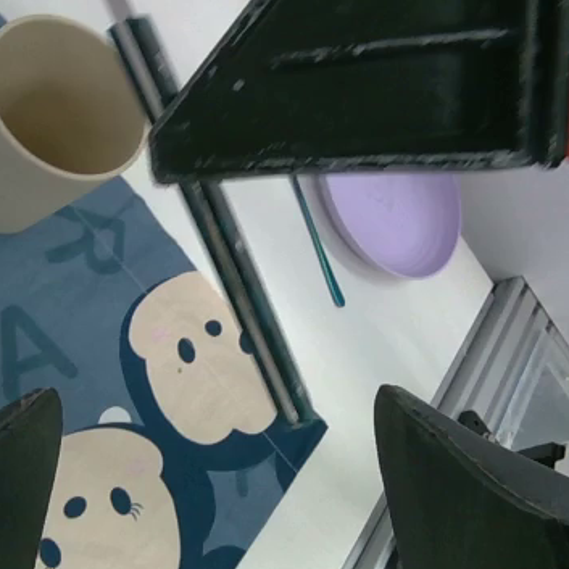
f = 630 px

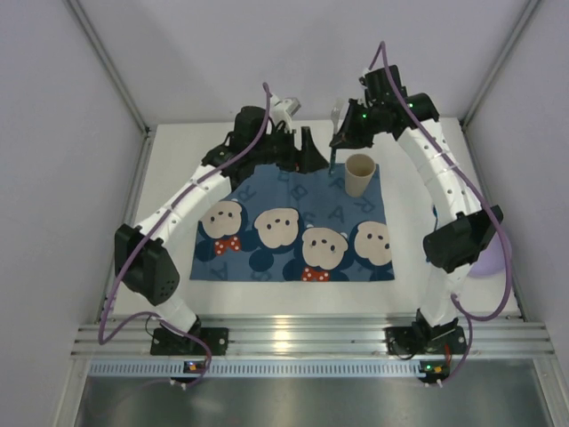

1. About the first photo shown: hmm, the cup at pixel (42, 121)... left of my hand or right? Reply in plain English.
Left, that's it.
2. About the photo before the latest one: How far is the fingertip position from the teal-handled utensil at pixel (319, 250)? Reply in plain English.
Approximately 44.2 centimetres.
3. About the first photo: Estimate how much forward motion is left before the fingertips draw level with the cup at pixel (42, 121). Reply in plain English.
Roughly 25.7 centimetres ahead of the tips.
